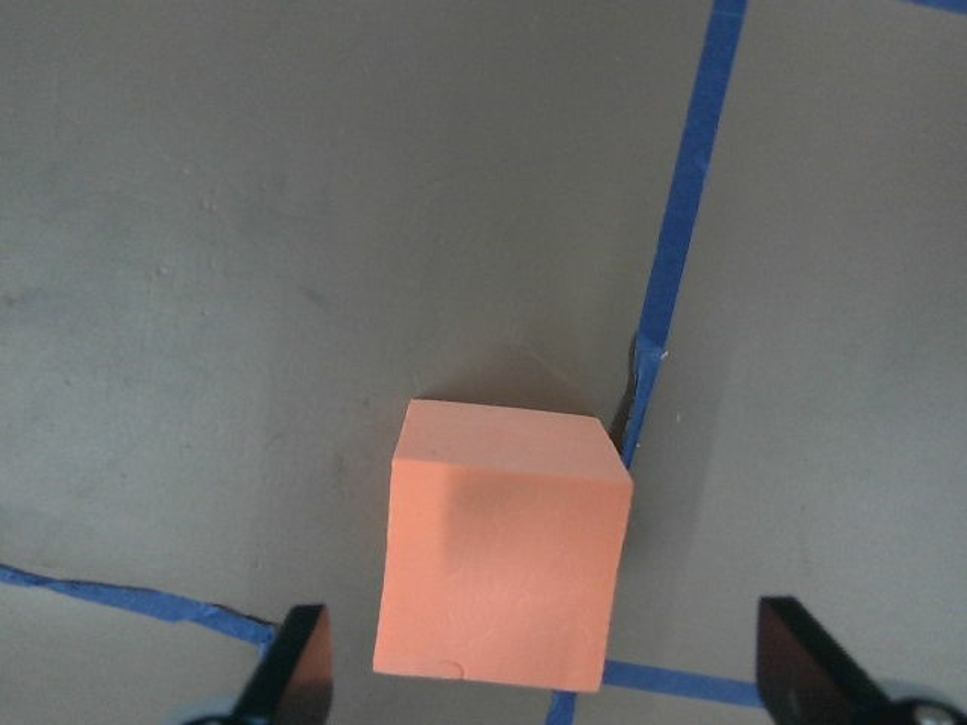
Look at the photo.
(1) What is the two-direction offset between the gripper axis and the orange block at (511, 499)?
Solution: Left: 0.2in, then up: 0.9in.
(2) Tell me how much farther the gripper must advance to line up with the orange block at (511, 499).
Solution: 0.6in.
